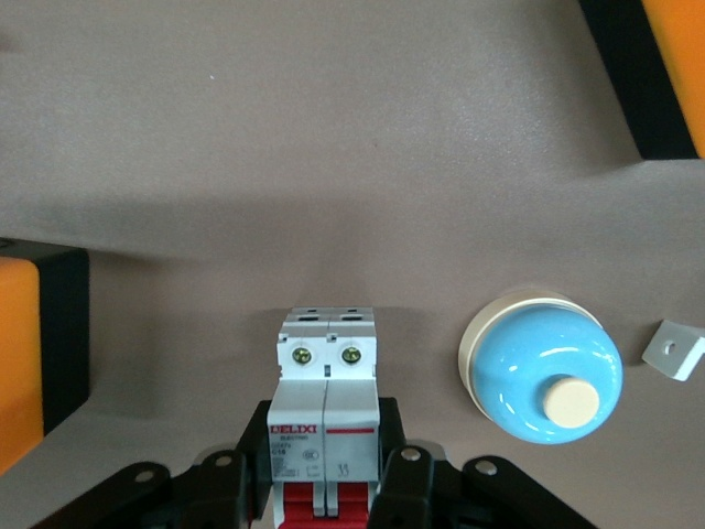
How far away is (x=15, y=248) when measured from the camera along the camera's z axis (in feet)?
0.565

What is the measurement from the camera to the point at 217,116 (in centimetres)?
17.6

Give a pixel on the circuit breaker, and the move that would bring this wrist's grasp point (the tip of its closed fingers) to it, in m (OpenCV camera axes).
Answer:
(326, 369), offset (0.000, -0.022, -0.009)

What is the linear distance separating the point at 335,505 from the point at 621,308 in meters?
0.151

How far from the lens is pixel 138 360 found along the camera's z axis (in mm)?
200

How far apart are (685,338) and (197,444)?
0.746ft

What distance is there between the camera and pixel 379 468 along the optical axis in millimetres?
138

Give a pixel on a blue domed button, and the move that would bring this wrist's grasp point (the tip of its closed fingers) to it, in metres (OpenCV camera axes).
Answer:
[540,373], offset (0.081, -0.020, -0.004)

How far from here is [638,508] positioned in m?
0.215

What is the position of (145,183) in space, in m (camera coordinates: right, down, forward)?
(-0.090, -0.036, 0.182)

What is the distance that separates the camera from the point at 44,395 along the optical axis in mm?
169

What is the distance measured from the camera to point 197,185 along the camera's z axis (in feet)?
0.598

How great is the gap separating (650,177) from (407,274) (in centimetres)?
11.0

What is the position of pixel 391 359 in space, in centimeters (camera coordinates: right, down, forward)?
(1.7, 4.3, 19.8)

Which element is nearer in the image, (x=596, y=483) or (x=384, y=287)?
(x=384, y=287)

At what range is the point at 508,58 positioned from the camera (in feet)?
0.554

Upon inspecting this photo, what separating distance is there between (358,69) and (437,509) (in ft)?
0.512

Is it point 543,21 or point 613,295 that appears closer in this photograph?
point 543,21
